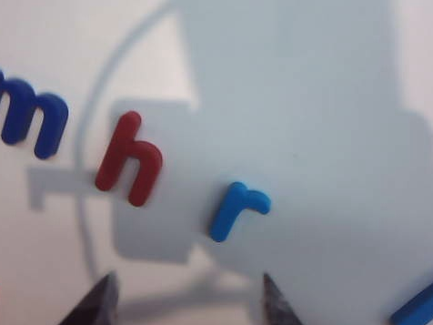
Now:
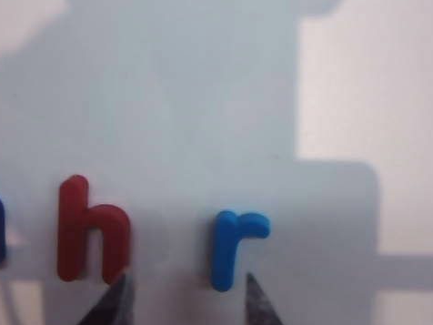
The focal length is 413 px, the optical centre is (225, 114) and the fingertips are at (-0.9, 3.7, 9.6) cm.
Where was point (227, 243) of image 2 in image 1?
[231, 208]
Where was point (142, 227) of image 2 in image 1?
[171, 170]
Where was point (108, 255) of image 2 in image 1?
[139, 182]
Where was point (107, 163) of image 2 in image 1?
[160, 111]
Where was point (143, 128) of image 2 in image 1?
[197, 94]
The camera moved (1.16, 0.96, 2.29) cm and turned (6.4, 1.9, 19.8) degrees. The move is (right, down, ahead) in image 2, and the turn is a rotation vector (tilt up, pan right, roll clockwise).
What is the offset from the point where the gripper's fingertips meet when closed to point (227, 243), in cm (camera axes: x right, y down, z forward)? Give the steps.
In image 1: (231, 208)
Lens distortion: small
Corrected for the turn = (231, 208) rotated by (-6.4, -1.9, -19.8) degrees = (258, 251)
Parallax in x = 258 - 227 = 31 px
Pixels from centre = 258 - 225 = 33 px
Depth = (focal length * move right - pixels from centre * move ahead) / parallax = (413 * 1.16 - 33 * 2.29) / 31 = (479.08 - 75.57) / 31 = 403.51 / 31 = 13.0 cm
Right of the camera = (x - centre x) * depth / focal length = (227 - 225) * 13.0 / 413 = 0.1 cm
Down from the camera = (y - centre y) * depth / focal length = (243 - 114) * 13.0 / 413 = 4.1 cm
From the fingertips = (right, down, depth) - fingertips = (0.1, 4.1, 13.0) - (-0.9, 3.7, 9.6) = (1.0, 0.4, 3.4) cm
Is that point where the fingertips would close? no
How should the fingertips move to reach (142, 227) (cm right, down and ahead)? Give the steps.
In image 1: (171, 170)
Lens distortion: small
Corrected for the turn = (171, 170) rotated by (-6.4, -1.9, -19.8) degrees = (187, 235)
Parallax in x = 187 - 142 = 45 px
Pixels from centre = 187 - 225 = -38 px
Depth = (focal length * move right - pixels from centre * move ahead) / parallax = (413 * 1.16 - (-38) * 2.29) / 45 = (479.08 - (-87.02)) / 45 = 566.1 / 45 = 12.6 cm
Right of the camera = (x - centre x) * depth / focal length = (142 - 225) * 12.6 / 413 = -2.5 cm
Down from the camera = (y - centre y) * depth / focal length = (227 - 114) * 12.6 / 413 = 3.4 cm
From the fingertips = (right, down, depth) - fingertips = (-2.5, 3.4, 12.6) - (-0.9, 3.7, 9.6) = (-1.6, -0.3, 3.0) cm
Is that point where the fingertips would close? no
